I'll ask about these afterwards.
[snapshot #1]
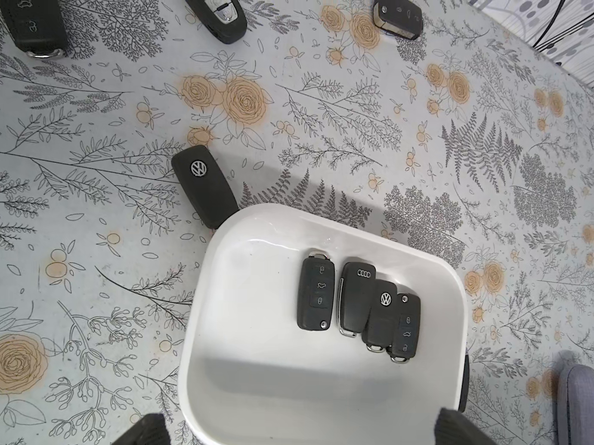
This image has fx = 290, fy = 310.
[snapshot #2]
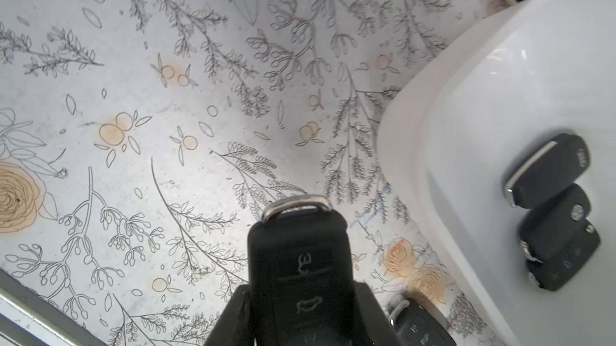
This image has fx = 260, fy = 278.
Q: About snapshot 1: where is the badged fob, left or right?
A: left
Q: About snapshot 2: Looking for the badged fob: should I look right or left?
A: right
